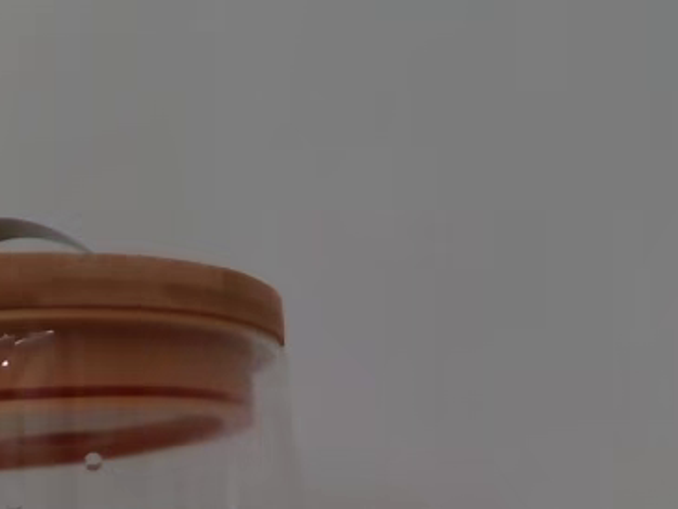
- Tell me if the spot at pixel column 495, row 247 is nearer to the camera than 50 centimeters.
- yes
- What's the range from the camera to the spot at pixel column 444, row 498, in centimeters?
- approx. 39.8 centimeters
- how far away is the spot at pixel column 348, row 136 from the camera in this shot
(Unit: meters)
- approx. 0.410 meters
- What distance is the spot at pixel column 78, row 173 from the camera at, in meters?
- approx. 0.441 meters
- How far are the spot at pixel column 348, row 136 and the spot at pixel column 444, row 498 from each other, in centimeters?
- approx. 13.3 centimeters
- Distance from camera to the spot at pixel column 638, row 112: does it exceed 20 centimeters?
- yes
